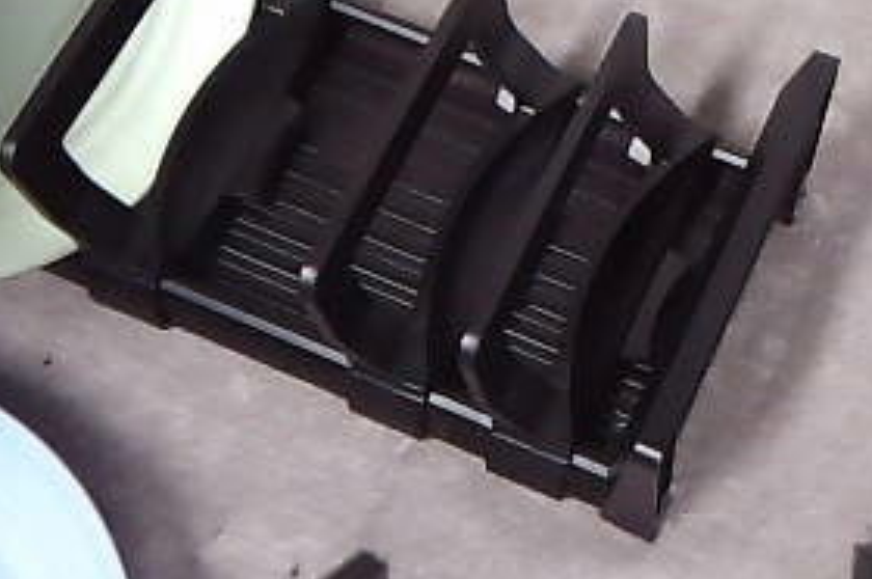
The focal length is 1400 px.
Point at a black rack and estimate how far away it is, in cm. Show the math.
Pixel: (471, 241)
Edges: (82, 21), (736, 296)
Size in pixels = sqrt((736 - 82)^2 + (296 - 21)^2) = 709 px
Real size: about 17.9 cm
Depth = focal length * real size / size in pixels = 1400 * 17.9 / 709 = 35.3 cm
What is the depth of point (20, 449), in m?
0.374
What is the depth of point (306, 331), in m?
0.384
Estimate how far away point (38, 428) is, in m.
0.396
